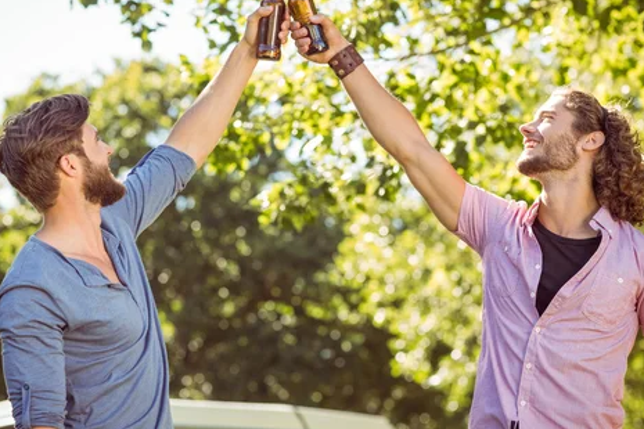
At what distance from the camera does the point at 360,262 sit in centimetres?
2130

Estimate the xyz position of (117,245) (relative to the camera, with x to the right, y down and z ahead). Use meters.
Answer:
(-0.62, 0.09, 3.68)

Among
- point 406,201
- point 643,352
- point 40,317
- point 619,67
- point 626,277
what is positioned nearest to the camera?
point 40,317

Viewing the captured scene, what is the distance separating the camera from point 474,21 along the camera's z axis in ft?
28.1

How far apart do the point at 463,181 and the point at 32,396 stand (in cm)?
172

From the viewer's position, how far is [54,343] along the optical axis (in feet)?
10.8

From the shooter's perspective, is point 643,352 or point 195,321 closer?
point 643,352

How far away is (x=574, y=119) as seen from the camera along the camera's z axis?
4.30 meters

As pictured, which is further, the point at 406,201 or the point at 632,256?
the point at 406,201

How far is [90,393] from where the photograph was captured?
3.41m

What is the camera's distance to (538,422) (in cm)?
390

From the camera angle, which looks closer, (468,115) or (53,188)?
(53,188)

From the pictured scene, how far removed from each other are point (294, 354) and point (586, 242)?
22.8 meters

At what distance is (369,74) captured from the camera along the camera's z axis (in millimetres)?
4385

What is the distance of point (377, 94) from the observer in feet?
14.1

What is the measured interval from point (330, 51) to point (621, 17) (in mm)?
5706

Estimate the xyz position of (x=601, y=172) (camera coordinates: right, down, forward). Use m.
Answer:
(0.98, -0.15, 4.27)

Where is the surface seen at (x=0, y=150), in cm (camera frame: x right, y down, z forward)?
(-94, -19, 353)

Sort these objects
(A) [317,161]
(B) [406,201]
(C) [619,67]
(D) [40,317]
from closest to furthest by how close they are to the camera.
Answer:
(D) [40,317] → (A) [317,161] → (C) [619,67] → (B) [406,201]

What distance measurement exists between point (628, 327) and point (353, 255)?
1794cm

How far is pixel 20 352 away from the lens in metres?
3.27

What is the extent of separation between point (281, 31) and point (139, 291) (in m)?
1.36

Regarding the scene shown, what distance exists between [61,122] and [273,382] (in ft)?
77.0
